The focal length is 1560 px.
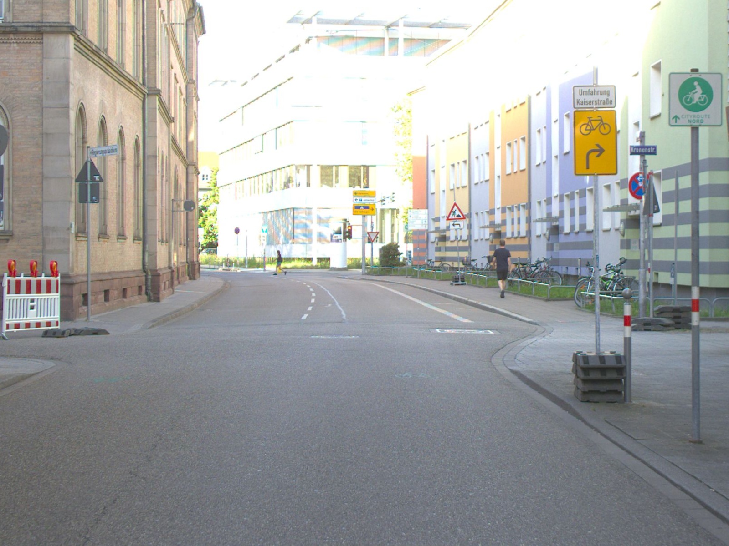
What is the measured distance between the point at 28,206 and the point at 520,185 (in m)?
39.8

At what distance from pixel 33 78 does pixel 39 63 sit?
1.05 feet

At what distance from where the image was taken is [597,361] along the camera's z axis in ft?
72.2

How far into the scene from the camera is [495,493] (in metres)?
10.4

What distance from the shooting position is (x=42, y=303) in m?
27.2

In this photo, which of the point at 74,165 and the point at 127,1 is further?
the point at 127,1

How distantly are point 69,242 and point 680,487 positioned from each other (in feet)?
74.6

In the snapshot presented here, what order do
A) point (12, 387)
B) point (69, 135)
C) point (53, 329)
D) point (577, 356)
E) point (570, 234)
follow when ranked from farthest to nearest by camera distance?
point (570, 234) → point (69, 135) → point (53, 329) → point (577, 356) → point (12, 387)

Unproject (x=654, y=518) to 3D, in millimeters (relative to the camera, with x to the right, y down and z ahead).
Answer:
(1790, 1508, 9620)

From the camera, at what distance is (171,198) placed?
44348mm

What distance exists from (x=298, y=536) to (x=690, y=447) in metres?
4.90

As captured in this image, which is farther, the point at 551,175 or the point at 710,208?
the point at 551,175

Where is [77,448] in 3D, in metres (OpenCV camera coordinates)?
(-2.39, 1.45, 13.01)

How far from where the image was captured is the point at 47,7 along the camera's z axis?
104 feet

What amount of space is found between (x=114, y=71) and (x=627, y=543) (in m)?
29.1

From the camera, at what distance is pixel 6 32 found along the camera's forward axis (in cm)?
3162

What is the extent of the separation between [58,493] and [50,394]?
7.38 meters

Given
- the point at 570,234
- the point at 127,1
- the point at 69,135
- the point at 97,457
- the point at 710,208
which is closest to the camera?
the point at 97,457

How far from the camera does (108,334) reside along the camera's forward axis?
28.8 m

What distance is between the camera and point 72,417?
15348 millimetres

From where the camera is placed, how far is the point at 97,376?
1995 centimetres

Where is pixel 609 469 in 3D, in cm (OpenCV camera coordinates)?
(182, 145, 1158)

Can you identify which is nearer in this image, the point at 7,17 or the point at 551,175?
the point at 7,17
